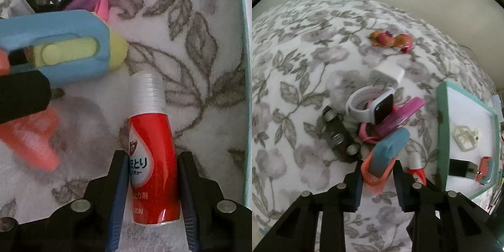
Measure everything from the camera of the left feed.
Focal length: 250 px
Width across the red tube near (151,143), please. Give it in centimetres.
About 2.1 cm.
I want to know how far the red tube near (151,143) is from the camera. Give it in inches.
The depth is 4.4 in.
